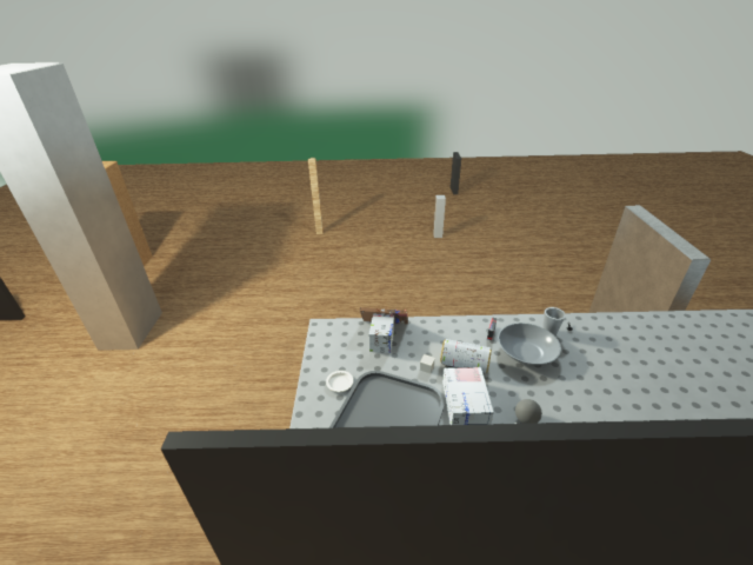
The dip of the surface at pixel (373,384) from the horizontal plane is 0°.
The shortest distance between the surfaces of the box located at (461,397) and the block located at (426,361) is 42 mm.
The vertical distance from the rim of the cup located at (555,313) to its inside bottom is 70 mm.
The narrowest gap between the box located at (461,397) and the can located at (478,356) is 17 mm.
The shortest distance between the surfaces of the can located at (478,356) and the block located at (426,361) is 14 mm.
